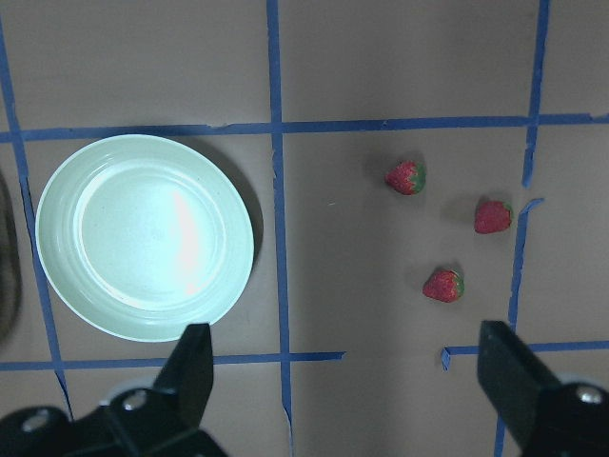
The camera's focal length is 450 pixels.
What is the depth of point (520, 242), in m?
0.449
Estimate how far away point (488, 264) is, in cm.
45.3
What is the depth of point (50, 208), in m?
0.409
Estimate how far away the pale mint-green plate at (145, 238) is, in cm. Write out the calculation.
Physical size ≈ 19.8 cm
Edges: (47, 277), (239, 196)
Apparent size = √((239 - 47)² + (277 - 196)²) = 208 px
Distance = focal length · physical size / apparent size = 450 · 19.8 / 208 = 42.8 cm
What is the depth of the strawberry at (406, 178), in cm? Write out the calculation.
Physical size ≈ 3.4 cm
Edges: (396, 190), (422, 163)
Apparent size = √((422 - 396)² + (190 - 163)²) = 37 px
Distance = focal length · physical size / apparent size = 450 · 3.4 / 37 = 41.4 cm
